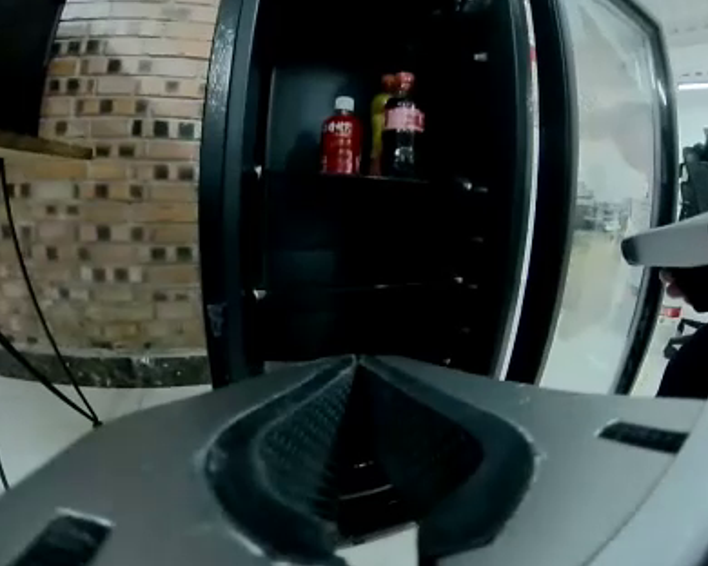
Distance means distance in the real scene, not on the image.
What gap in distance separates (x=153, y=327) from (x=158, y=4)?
3.423 ft

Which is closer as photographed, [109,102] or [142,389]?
[109,102]

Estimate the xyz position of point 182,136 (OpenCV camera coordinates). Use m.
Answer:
(-0.510, -0.406, 0.641)

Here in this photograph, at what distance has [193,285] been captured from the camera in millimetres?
810

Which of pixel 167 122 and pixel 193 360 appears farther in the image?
pixel 193 360

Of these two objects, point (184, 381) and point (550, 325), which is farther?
point (184, 381)

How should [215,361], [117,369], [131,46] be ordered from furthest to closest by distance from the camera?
1. [117,369]
2. [131,46]
3. [215,361]

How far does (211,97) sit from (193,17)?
799 millimetres

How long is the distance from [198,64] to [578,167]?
3.113 ft

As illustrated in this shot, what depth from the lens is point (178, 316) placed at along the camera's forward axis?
0.825 meters

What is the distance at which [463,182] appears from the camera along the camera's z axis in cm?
37.9

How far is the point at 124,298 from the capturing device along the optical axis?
29.02 inches

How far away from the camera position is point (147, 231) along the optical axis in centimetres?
70.1

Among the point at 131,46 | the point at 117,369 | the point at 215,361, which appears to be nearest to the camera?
the point at 215,361

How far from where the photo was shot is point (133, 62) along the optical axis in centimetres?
49.3

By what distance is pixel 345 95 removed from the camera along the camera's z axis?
1.501 ft

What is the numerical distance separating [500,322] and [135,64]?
42.99 inches

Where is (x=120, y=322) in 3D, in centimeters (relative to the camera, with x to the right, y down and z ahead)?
(-75.7, 16.6, 75.4)

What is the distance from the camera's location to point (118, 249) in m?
0.682

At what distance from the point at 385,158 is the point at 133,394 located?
43.11 inches

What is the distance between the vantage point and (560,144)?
24.0 centimetres

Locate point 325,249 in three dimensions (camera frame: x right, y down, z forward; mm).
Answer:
(-60, -70, 578)

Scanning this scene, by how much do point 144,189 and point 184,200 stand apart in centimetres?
12.7
